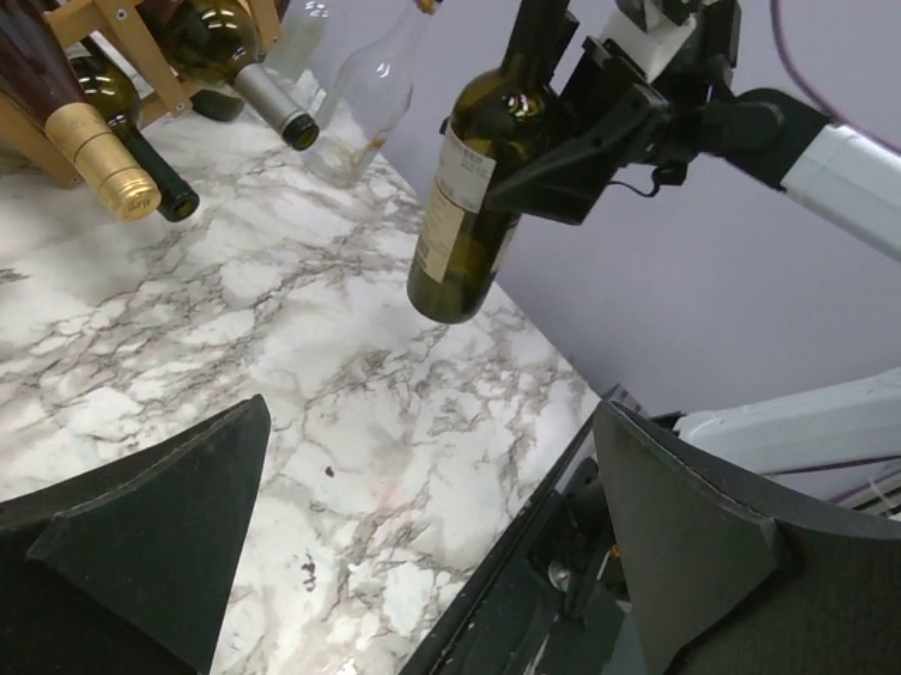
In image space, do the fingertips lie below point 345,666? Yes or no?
no
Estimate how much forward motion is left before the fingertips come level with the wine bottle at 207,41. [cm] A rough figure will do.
36
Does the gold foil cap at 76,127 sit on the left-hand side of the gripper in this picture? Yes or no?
yes
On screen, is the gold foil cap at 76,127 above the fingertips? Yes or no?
yes
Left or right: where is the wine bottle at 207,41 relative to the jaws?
left
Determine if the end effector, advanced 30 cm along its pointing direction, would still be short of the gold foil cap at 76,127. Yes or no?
no
